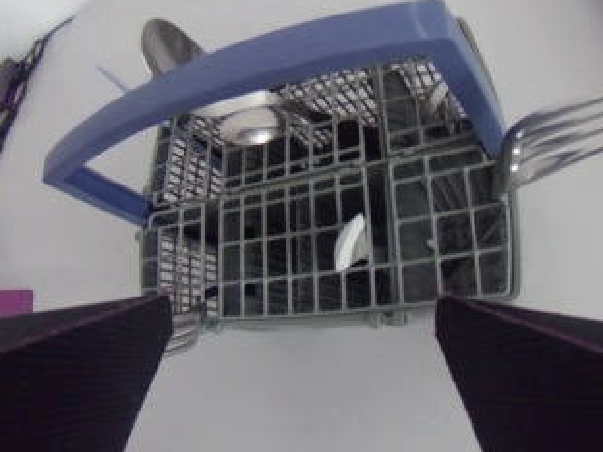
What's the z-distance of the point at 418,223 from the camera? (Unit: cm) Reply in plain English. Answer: The distance from the camera to the point at 418,223 is 19.2 cm.
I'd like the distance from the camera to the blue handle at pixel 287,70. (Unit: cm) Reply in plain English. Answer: Measured from the camera, the blue handle at pixel 287,70 is 12.5 cm away.
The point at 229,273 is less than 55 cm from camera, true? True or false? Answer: True.
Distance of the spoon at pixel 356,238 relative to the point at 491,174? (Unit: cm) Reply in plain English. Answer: A string stretched from the point at 491,174 to the spoon at pixel 356,238 would measure 6.8 cm.
